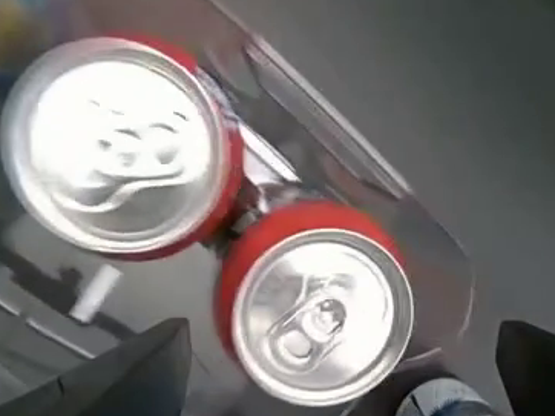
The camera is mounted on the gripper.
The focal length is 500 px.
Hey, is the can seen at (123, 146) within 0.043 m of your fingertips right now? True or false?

false

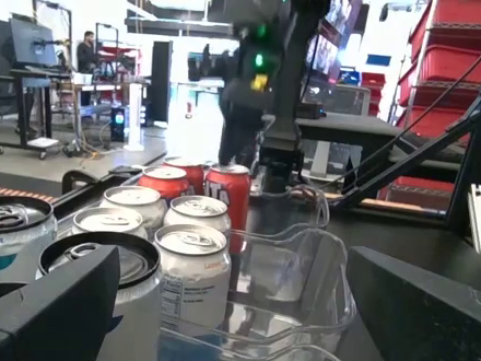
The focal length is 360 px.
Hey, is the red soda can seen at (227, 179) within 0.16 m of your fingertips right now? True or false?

false

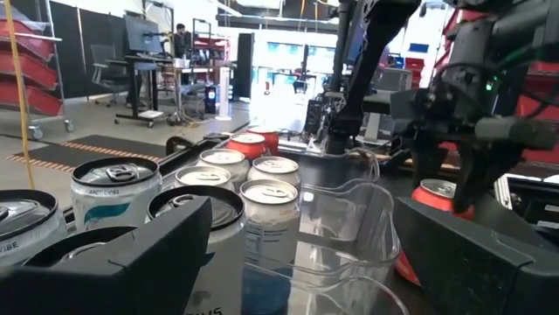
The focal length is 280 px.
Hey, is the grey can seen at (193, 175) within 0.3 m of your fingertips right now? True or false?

true

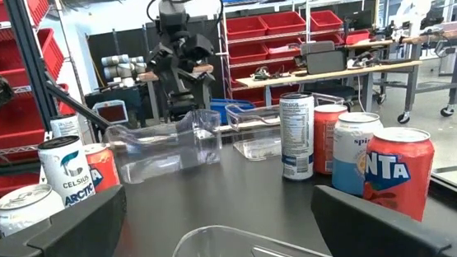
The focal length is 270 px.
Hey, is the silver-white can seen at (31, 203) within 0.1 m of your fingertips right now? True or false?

false

